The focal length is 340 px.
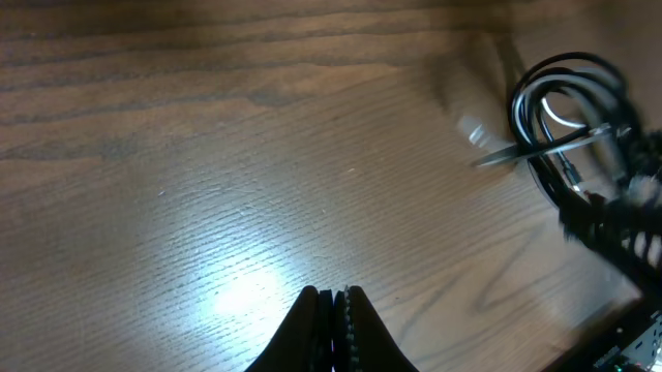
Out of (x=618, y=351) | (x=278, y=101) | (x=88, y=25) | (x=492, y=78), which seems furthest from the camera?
(x=618, y=351)

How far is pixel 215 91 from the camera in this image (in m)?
0.180

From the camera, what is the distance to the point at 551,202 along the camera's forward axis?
324 mm

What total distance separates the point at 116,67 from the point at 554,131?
33.7cm

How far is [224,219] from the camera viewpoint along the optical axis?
197 mm

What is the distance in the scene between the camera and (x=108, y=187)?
16.9cm

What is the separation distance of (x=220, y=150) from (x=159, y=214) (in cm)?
4.8

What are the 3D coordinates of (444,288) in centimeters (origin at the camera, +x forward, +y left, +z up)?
(28.8, -9.5, -8.8)

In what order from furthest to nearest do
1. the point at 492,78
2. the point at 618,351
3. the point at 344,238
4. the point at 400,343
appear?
the point at 618,351, the point at 400,343, the point at 492,78, the point at 344,238

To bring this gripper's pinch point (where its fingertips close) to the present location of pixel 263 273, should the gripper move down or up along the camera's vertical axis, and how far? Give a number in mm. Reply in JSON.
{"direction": "down", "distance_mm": 22}

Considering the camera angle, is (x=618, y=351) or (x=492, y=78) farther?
(x=618, y=351)

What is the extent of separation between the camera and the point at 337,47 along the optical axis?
202 mm

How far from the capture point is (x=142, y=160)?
17.3cm

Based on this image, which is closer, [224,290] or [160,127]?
[160,127]

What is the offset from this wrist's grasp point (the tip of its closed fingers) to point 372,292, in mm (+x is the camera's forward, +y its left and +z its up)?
(161, -31, -47)

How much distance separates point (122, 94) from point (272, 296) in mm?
145

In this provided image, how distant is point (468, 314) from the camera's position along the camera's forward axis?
30.9 cm

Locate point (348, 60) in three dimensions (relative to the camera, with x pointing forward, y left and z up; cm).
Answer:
(20.7, -0.9, 7.8)

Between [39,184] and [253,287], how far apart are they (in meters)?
0.124

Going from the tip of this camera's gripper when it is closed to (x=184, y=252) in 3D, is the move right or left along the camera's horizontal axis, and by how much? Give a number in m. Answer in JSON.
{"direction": "left", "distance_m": 0.084}

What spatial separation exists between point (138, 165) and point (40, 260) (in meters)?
0.065

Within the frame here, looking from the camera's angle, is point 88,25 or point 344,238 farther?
point 344,238

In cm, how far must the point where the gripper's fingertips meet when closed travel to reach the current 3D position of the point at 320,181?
12.7

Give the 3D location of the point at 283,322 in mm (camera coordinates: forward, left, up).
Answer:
(72, 11, -29)

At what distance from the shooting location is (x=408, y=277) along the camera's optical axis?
26.8cm

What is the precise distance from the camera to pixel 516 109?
27.2 cm

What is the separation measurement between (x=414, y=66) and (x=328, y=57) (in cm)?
6.3
